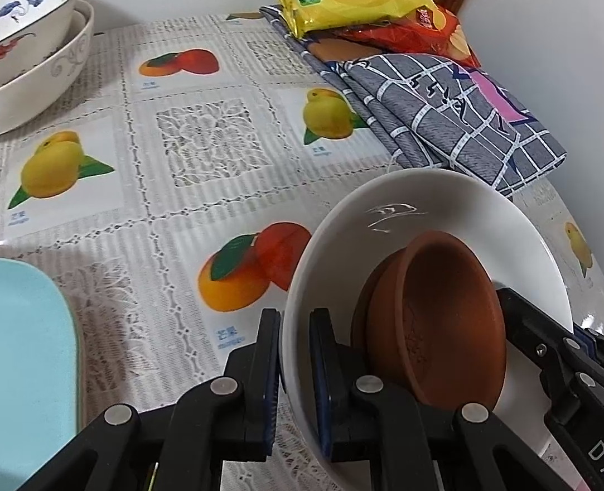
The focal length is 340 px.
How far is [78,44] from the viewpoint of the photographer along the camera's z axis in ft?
0.648

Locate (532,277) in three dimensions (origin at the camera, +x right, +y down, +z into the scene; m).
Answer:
(0.102, 0.015, 0.127)

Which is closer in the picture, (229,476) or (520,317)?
(520,317)

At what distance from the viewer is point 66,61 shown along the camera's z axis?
0.633 ft

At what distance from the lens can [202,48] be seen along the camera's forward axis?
12.67 inches

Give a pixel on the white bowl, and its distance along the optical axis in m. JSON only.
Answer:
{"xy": [439, 207], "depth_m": 0.134}

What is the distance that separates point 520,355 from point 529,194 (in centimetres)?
29.6

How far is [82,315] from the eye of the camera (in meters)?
0.173

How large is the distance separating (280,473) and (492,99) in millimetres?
443

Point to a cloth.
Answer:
(455, 112)

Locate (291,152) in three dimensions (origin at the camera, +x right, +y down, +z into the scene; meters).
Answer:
(-0.009, -0.076, 0.275)

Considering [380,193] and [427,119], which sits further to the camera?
[427,119]

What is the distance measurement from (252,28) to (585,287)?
511 millimetres

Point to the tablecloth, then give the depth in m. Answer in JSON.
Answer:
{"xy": [199, 140], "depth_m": 0.257}

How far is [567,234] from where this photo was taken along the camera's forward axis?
32.6 cm

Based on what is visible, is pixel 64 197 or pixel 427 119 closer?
pixel 64 197

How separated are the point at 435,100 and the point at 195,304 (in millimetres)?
302

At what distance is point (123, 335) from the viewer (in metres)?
0.177

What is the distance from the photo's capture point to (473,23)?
19.07 inches

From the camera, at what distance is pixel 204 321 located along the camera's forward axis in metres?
0.195
